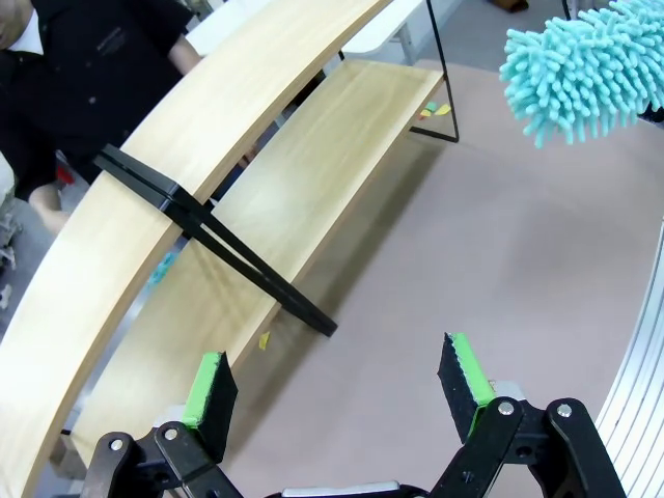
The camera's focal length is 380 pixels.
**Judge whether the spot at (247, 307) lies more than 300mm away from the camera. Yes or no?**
yes

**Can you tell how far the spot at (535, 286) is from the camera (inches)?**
19.0

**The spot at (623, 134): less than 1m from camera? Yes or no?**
yes

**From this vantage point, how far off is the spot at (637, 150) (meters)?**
0.497

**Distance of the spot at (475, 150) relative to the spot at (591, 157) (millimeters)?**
217

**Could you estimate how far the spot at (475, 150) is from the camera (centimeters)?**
62.2

